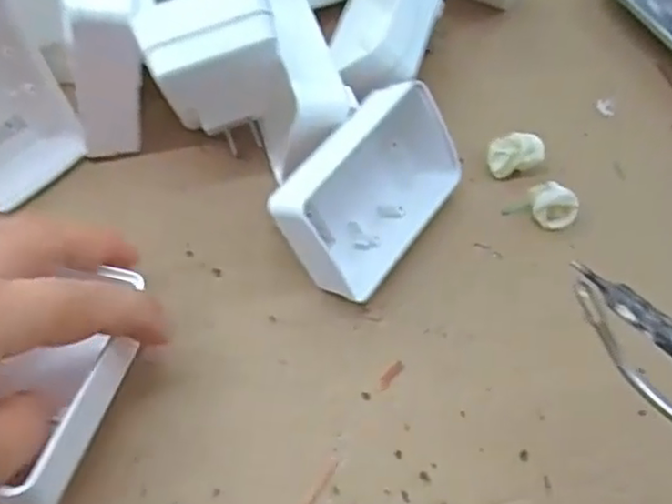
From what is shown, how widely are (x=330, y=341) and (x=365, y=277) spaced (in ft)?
0.102

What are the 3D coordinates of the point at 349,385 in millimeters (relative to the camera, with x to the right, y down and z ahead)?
(5, 55, 277)

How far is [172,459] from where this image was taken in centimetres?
25.8

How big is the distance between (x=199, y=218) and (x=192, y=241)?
0.045 feet

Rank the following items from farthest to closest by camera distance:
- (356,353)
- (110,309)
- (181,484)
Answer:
(356,353)
(181,484)
(110,309)

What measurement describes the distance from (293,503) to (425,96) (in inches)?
6.95

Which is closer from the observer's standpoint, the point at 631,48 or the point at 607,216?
the point at 607,216

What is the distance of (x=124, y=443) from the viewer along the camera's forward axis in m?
0.260

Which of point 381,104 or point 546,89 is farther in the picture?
point 546,89

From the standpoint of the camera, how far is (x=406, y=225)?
30.7 centimetres

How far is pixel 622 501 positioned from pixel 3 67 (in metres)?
0.314

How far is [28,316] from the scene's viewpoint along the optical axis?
0.198 m

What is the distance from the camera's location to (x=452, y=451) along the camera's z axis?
26.6cm

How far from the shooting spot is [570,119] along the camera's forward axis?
1.185 feet

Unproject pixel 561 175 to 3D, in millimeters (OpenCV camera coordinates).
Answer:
(113, -39, 339)

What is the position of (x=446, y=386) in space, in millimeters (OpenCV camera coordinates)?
(46, 56, 280)

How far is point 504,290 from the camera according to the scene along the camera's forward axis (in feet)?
1.009

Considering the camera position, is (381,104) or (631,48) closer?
(381,104)

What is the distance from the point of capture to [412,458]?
0.865 ft

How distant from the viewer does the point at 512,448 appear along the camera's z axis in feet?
0.878

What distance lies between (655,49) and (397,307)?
22.9cm

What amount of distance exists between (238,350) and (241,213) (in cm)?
7.1

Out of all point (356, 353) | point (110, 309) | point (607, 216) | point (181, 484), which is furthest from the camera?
point (607, 216)
